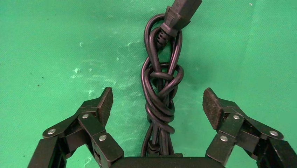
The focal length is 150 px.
Prompt: So how far is the surface at 135,14 from the surface at 280,91? (in millimetres)
Response: approximately 200 mm

Prompt: Tell me if the surface at 234,7 is nearer to the camera than 300 mm.
Response: yes

Prompt: Work out how far the surface at 146,119 is from the camera's viewpoint. (in millimetres)
Response: approximately 197 mm

Prompt: Estimate how far from the lens the surface at 276,66 is. (in millimetres)
Response: approximately 181 mm

